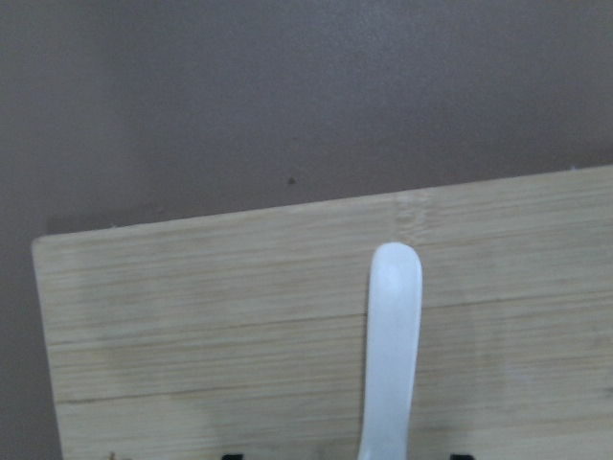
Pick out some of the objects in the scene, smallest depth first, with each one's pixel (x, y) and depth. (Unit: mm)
white plastic utensil: [396, 283], 151 mm
wooden cutting board: [207, 337], 162 mm

